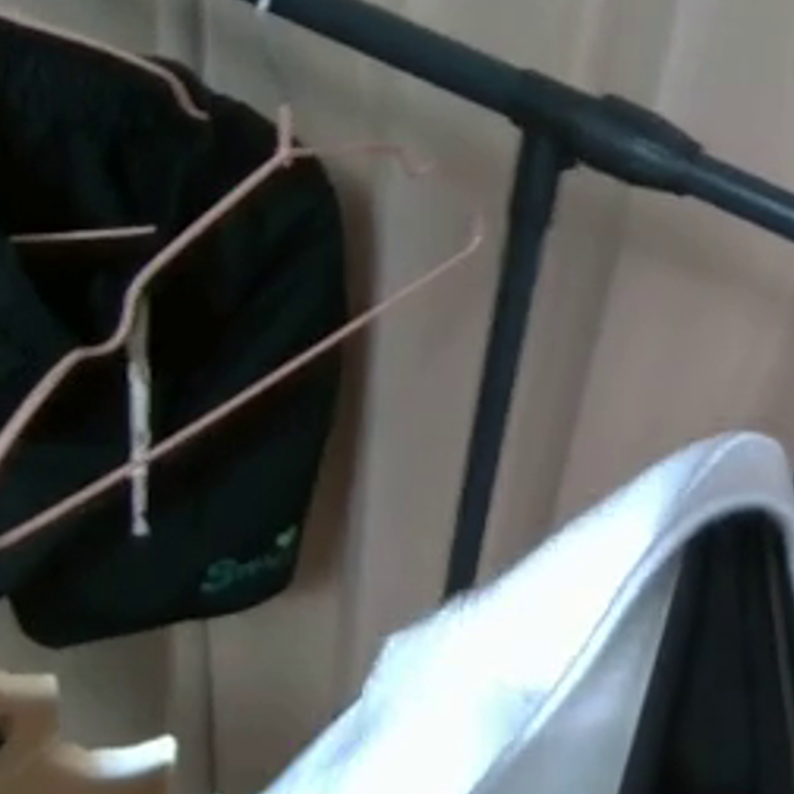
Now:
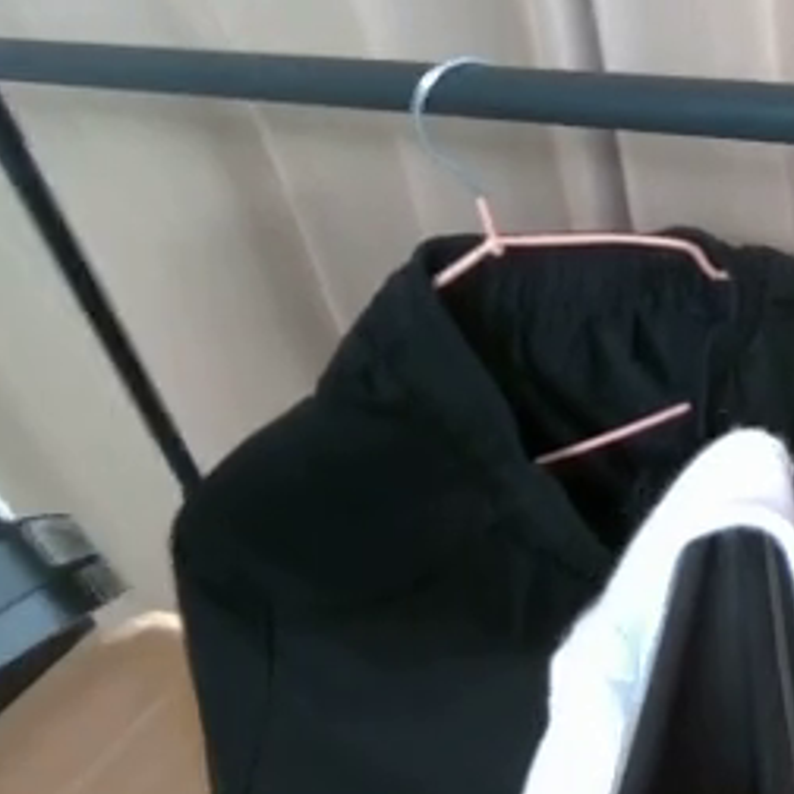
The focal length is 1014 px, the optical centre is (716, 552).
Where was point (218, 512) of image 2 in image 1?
out of view
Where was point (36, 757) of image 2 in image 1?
out of view
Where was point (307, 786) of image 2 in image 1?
out of view
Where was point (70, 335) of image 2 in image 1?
out of view
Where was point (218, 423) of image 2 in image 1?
out of view
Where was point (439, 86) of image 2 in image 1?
out of view
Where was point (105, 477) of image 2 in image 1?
out of view
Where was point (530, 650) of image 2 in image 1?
out of view
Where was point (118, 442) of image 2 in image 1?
out of view
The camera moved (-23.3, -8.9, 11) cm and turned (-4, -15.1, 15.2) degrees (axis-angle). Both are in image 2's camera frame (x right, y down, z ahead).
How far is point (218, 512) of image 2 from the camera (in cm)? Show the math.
Match in image 1: out of view, so can't triangulate
Depth ≈ 56.6 cm
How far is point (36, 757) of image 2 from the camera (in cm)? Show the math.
Match in image 1: out of view, so can't triangulate
Depth ≈ 173.3 cm
